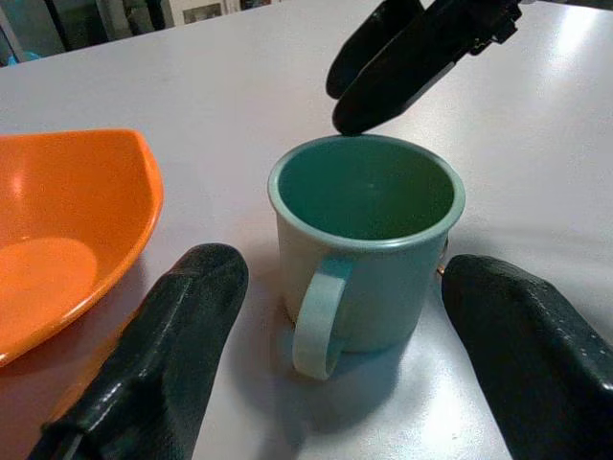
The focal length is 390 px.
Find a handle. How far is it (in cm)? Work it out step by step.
Pixel: (315, 326)
Opposite edges: (308, 375), (330, 260)
Apparent span = √((330 - 308)² + (375 - 260)²) = 117 px
Real span ≈ 4.5 cm
Depth = focal length · real span / apparent span = 390 · 4.5 / 117 = 15.0 cm
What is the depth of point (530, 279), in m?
0.08
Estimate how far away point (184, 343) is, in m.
0.07
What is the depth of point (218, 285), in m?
0.08
